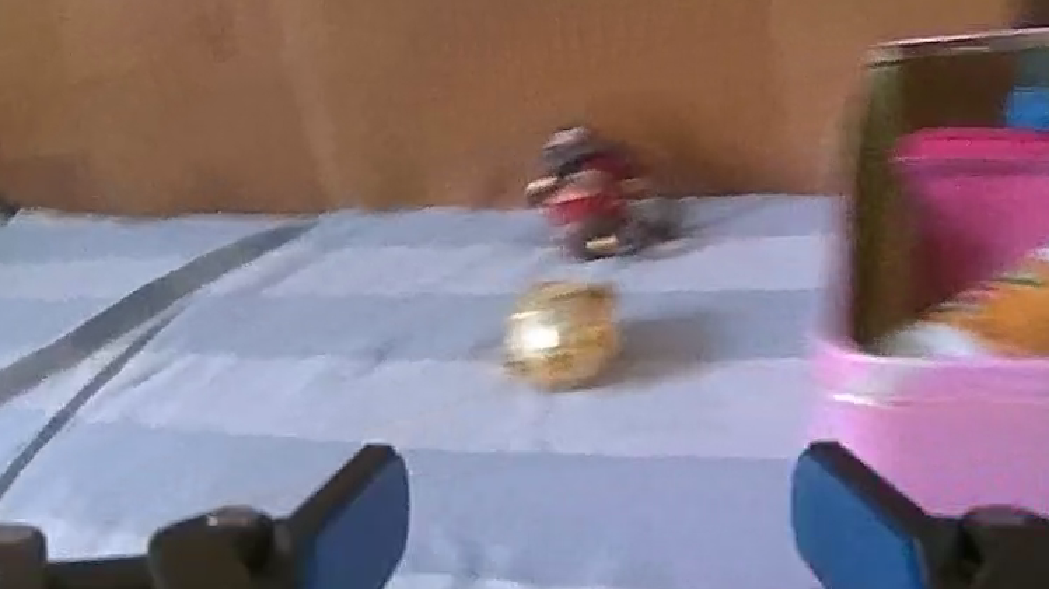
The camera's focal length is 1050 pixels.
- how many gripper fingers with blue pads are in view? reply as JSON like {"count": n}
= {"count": 2}
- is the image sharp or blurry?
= blurry, looks like motion blur
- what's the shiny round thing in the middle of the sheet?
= a gold ball
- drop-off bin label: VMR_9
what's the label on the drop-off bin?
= VMR_9
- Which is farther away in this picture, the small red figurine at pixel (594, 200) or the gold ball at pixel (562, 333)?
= small red figurine
